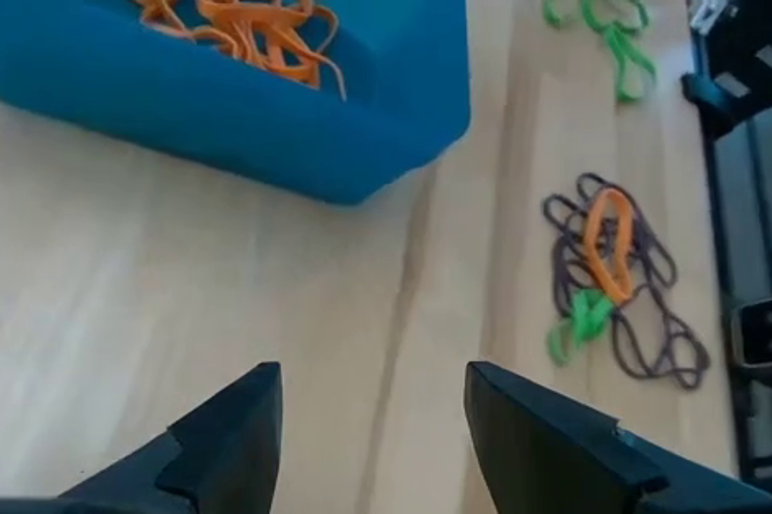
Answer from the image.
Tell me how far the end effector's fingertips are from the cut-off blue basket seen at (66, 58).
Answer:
0.15 m
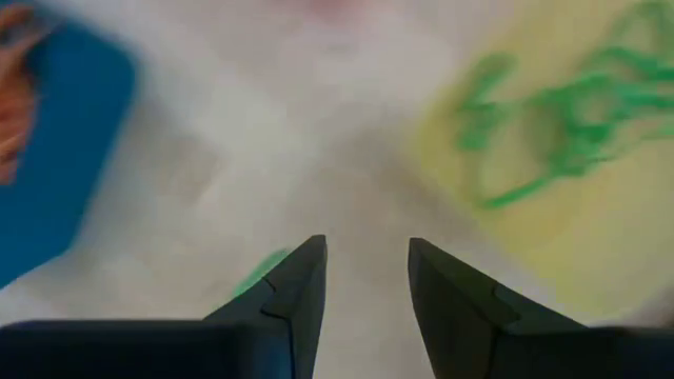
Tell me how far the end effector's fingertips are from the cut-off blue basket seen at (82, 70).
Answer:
0.24 m
